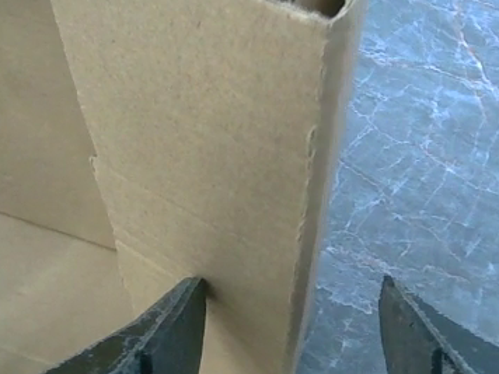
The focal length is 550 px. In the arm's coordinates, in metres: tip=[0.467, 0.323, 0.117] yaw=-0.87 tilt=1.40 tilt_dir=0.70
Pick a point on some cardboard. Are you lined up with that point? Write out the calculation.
Cardboard: at (103, 80)
Where the gripper would land if lowered vertically: (290, 292)
Gap right in the image: about -0.041 m
Gap up in the image: about 0.028 m
Image right, in the arm's axes = (cos(yaw), sin(yaw)) = (cos(-0.87), sin(-0.87)) = (0.645, -0.764)
Image up, in the arm's axes = (-sin(yaw), cos(yaw)) = (0.764, 0.645)
Move = gap right * image right + gap up * image up = -0.041 * (0.645, -0.764) + 0.028 * (0.764, 0.645) = (-0.005, 0.049) m
Goal = tip + move = (0.467, 0.323) + (-0.005, 0.049) = (0.462, 0.372) m
Distance to move = sqrt((-0.005)^2 + 0.049^2) = 0.049 m
Lined up (within 0.02 m)? 0.049 >= 0.02, so no
